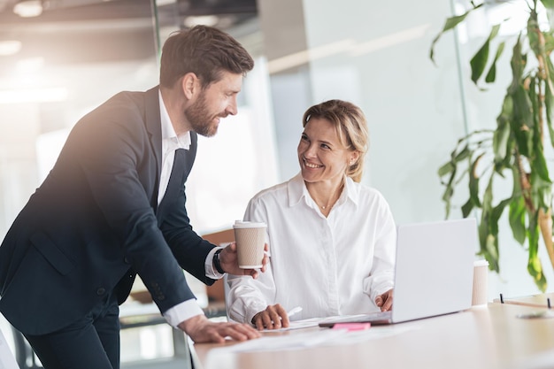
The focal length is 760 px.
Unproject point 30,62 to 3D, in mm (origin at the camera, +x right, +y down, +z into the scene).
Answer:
(-1336, -662, 4129)

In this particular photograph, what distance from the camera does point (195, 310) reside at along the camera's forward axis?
5.63 ft

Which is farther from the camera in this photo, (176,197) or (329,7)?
(329,7)

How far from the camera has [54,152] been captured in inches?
161

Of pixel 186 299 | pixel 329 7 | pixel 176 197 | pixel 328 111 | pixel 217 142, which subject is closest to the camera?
pixel 186 299

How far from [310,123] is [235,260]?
750 millimetres

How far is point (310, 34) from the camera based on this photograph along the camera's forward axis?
398cm

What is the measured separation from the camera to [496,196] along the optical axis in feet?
13.9

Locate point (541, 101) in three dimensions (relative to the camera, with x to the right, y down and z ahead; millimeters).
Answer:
(1241, -391, 3578)

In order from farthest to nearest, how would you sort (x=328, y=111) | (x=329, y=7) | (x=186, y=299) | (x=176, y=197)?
1. (x=329, y=7)
2. (x=328, y=111)
3. (x=176, y=197)
4. (x=186, y=299)

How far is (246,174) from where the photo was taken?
5742 millimetres

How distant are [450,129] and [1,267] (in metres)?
2.83

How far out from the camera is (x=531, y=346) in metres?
1.38

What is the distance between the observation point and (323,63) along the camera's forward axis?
13.1 ft

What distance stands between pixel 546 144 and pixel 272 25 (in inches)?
63.8

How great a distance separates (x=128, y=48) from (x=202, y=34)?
8.38ft

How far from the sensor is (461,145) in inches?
165

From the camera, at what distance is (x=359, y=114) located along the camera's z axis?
267cm

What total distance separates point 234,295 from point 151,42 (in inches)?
103

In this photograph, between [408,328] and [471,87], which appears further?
[471,87]

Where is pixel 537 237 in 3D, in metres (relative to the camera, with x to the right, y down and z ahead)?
(1.24, 0.25, 3.63)

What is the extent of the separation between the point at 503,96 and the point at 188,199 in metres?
1.84

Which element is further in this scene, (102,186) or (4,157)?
(4,157)
